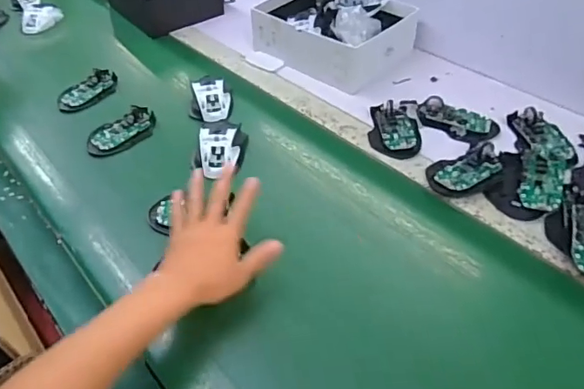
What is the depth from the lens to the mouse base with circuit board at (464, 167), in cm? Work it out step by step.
Edges: (430, 188), (500, 158)
Physical size across the view ≈ 10.1 cm
Size in the image = √((500 − 430)² + (188 − 158)²) = 76 px
Focal length ≈ 500 px
Depth = focal length × physical size / size in the image = 500 × 10.1 / 76 = 66.4 cm
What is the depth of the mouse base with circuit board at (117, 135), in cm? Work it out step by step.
Edges: (88, 153), (154, 112)
Physical size across the view ≈ 12.2 cm
Size in the image = √((154 − 88)² + (153 − 112)²) = 78 px
Depth = focal length × physical size / size in the image = 500 × 12.2 / 78 = 78.2 cm
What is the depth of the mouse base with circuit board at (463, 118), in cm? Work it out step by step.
Edges: (417, 105), (495, 137)
Physical size across the view ≈ 12.6 cm
Size in the image = √((495 − 417)² + (137 − 105)²) = 84 px
Depth = focal length × physical size / size in the image = 500 × 12.6 / 84 = 75.0 cm
